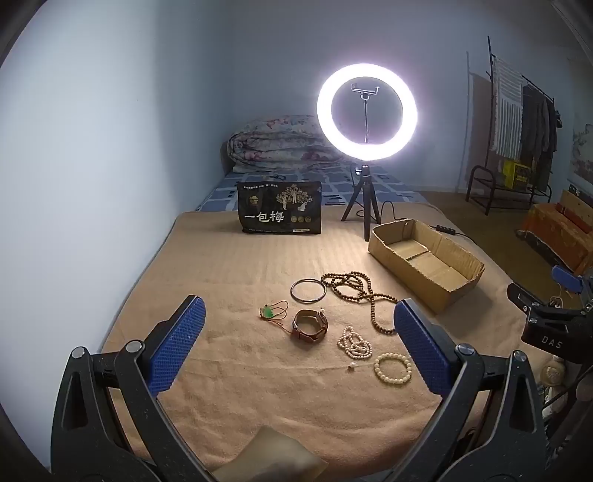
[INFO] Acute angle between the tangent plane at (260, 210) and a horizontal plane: 77°
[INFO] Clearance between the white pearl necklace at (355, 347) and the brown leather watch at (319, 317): 2.4 centimeters
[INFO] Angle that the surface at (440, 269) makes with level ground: 4°
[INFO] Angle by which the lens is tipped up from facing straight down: 58°
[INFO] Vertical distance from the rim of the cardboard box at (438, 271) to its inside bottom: 5.7 centimeters
